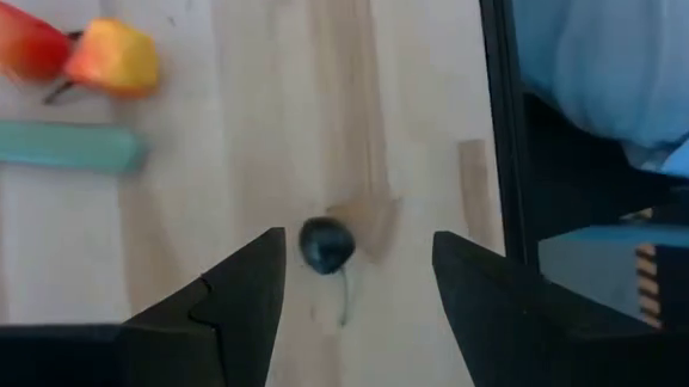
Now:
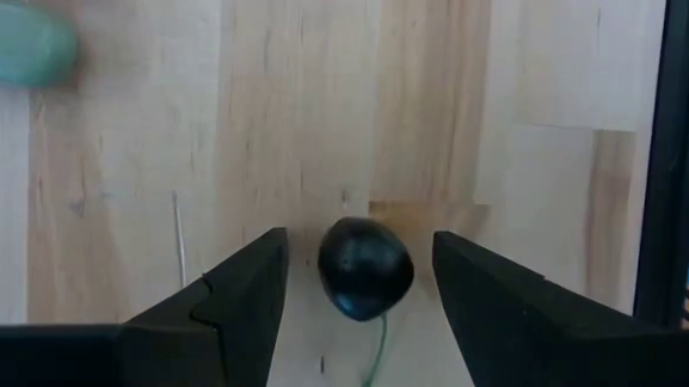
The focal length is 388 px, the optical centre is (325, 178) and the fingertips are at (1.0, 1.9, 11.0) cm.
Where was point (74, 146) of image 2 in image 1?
[145, 200]
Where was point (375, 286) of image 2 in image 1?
[333, 254]
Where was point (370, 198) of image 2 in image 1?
[325, 205]
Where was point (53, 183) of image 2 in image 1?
[135, 223]
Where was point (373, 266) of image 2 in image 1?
[330, 243]
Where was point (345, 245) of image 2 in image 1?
[312, 233]
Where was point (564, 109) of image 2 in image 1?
[435, 132]
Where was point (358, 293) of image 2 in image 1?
[323, 259]
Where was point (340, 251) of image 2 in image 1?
[311, 235]
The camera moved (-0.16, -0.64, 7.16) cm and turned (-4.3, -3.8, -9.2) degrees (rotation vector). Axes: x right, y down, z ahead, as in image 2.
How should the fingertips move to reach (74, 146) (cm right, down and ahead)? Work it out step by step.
Same point in image 1: (145, 200)
Lens distortion: small
Without the rotation = (145, 200) rotated by (4.3, 3.8, 9.2) degrees = (176, 145)
Shift in x = 176 - 74 = 102 px
Pixels from centre = 176 - 325 = -149 px
Depth = (focal length · move right - pixels from centre · move ahead) / shift = (388 · (-0.16) - (-149) · 7.16) / 102 = (-62.08 - (-1066.84)) / 102 = 1004.76 / 102 = 9.9 cm
Right of the camera = (x - centre x) · depth / focal length = (74 - 325) · 9.9 / 388 = -6.4 cm
Down from the camera = (y - centre y) · depth / focal length = (146 - 178) · 9.9 / 388 = -0.8 cm
Offset = (right, down, depth) - fingertips = (-6.4, -0.8, 9.9) - (1.0, 1.9, 11.0) = (-7.4, -2.7, -1.1) cm
Between the fingers? no
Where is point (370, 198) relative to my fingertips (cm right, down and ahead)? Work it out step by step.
Same point in image 1: (325, 205)
Lens distortion: small
Without the rotation = (325, 205) rotated by (4.3, 3.8, 9.2) degrees = (349, 178)
Shift in x = 349 - 370 = -21 px
Pixels from centre = 349 - 325 = 24 px
Depth = (focal length · move right - pixels from centre · move ahead) / shift = (388 · (-0.16) - 24 · 7.16) / (-21) = (-62.08 - 171.84) / (-21) = -233.92 / (-21) = 11.1 cm
Right of the camera = (x - centre x) · depth / focal length = (370 - 325) · 11.1 / 388 = 1.3 cm
Down from the camera = (y - centre y) · depth / focal length = (198 - 178) · 11.1 / 388 = 0.6 cm
Offset = (right, down, depth) - fingertips = (1.3, 0.6, 11.1) - (1.0, 1.9, 11.0) = (0.3, -1.3, 0.1) cm
Between the fingers? maybe
